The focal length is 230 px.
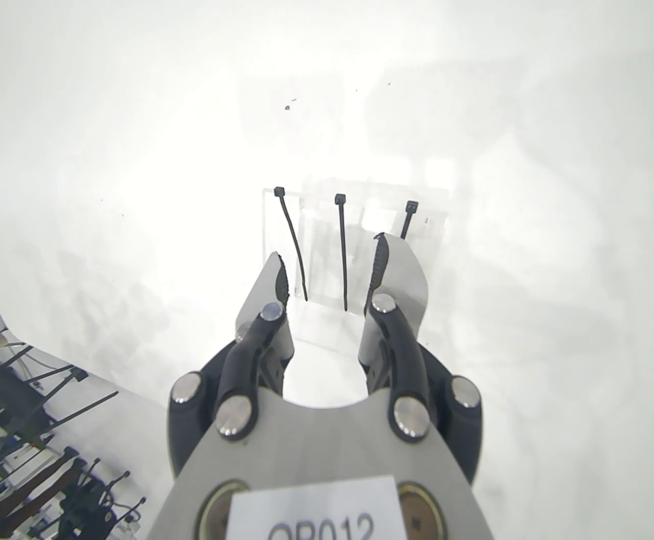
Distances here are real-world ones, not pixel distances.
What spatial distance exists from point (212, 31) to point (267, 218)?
0.110 m

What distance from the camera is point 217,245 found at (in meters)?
0.188

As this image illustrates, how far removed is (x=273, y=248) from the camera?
172mm

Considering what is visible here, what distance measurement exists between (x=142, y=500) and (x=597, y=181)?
6235 mm

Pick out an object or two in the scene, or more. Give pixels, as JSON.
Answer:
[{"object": "clear plate", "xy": [317, 225]}]

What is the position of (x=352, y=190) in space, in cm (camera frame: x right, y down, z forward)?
(0.7, -3.8, 13.8)

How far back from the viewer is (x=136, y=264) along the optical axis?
0.228 meters

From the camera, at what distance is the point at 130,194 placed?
19.7 centimetres

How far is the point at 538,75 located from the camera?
0.096 m

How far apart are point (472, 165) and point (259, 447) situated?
139mm

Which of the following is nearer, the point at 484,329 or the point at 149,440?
the point at 484,329

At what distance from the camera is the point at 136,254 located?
0.223 meters

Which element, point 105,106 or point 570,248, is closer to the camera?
point 570,248

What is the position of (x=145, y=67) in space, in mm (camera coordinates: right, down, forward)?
(-130, -124, 152)

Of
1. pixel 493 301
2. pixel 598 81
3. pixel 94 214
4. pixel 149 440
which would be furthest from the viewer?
pixel 149 440

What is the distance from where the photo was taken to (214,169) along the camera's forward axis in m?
0.163

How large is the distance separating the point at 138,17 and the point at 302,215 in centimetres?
16.0

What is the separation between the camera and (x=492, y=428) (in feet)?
0.538
